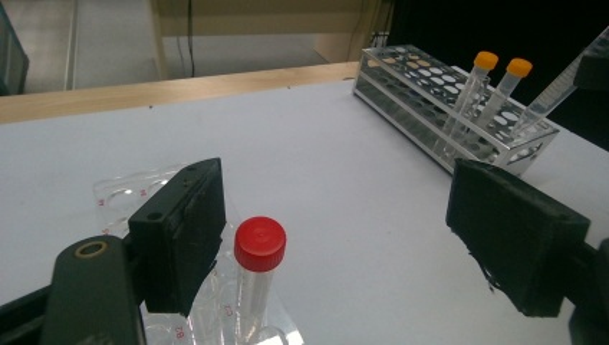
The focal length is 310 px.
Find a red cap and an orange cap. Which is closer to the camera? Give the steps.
Red cap: pixel (260, 233), depth ≈ 12.7 cm
Orange cap: pixel (519, 68), depth ≈ 32.5 cm
Compare the depths: 12.7 < 32.5
Closer to the camera: red cap
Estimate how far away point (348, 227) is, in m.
0.30
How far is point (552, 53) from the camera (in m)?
0.93
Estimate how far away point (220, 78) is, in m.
0.52
